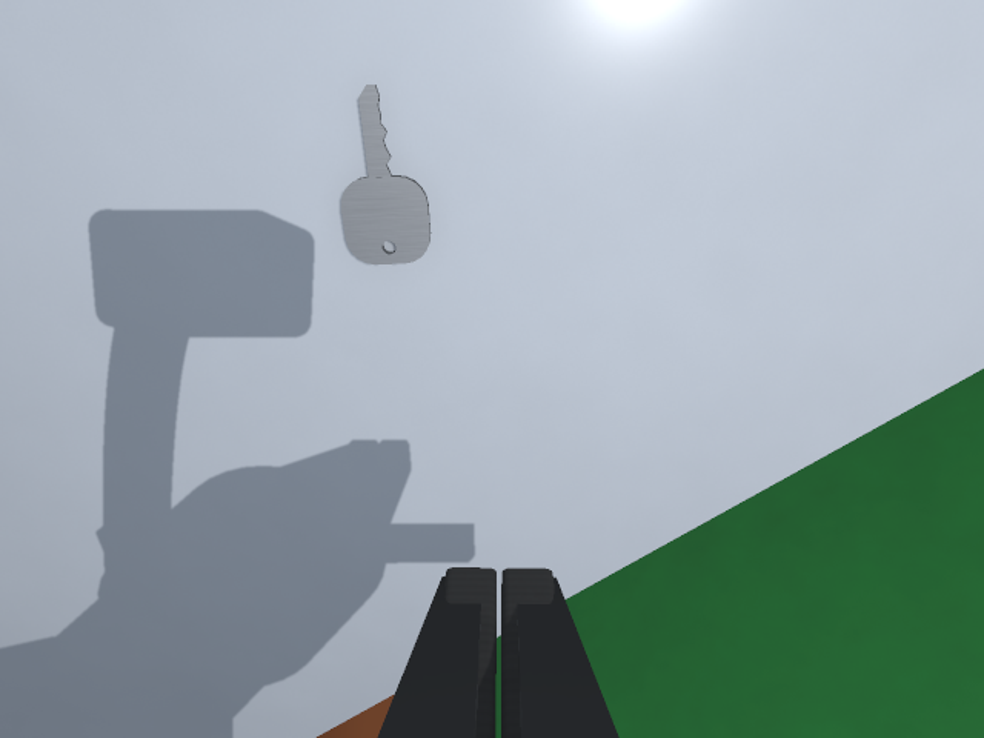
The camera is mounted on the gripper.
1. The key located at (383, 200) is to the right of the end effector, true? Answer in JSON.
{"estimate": false}
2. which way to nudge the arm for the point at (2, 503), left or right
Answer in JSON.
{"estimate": "left"}
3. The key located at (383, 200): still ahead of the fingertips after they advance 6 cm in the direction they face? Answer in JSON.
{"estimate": true}
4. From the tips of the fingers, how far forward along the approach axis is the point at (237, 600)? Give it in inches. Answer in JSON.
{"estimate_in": 3.8}
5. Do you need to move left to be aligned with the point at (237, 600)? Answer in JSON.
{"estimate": true}
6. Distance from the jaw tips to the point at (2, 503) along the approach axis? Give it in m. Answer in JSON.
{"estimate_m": 0.093}
